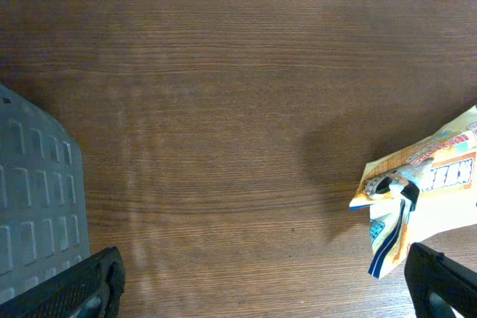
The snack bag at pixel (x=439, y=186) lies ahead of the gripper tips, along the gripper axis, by 0.184 meters.
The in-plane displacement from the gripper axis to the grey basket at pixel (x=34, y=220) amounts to 0.174 meters left and 0.063 meters down.
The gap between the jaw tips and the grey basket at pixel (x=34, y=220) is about 0.211 meters.
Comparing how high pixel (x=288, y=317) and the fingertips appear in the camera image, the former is lower.
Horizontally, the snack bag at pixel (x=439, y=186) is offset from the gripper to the right.
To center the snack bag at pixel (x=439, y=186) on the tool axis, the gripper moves 0.180 meters right and 0.084 meters down.
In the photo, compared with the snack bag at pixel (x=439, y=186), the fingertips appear lower.
